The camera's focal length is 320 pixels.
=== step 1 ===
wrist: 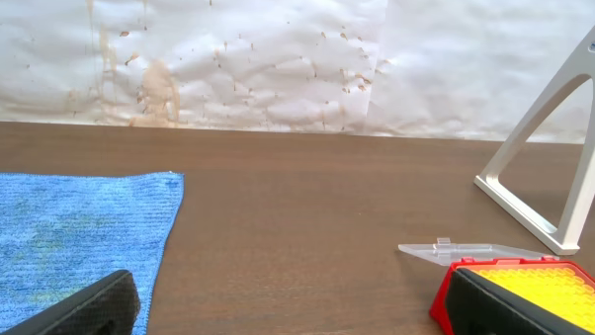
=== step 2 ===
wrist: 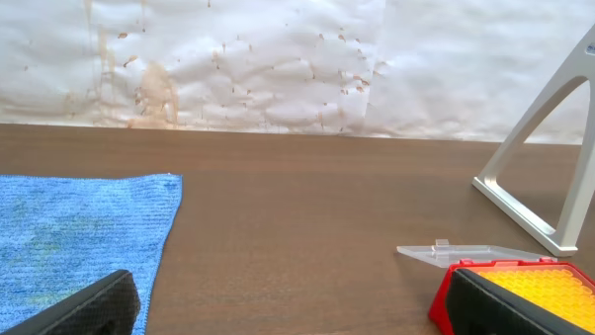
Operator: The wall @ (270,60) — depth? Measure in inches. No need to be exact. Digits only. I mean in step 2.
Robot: 22
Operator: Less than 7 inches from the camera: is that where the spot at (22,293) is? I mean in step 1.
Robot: nope
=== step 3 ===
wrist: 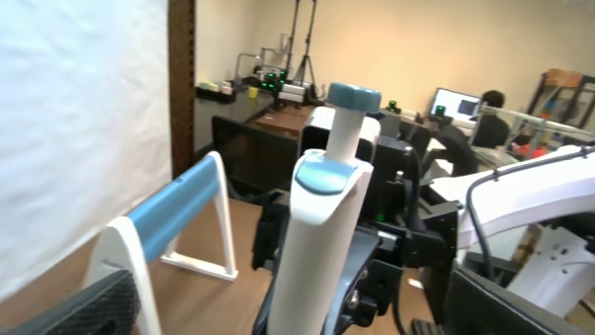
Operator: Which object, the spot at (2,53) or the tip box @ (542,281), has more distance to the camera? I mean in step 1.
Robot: spot at (2,53)
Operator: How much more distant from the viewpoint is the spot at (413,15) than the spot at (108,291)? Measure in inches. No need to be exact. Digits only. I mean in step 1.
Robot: 19
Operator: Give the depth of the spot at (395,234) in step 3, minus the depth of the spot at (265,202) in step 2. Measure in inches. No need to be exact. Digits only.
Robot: -8
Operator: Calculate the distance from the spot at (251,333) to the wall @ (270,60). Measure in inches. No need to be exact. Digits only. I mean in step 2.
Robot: 17
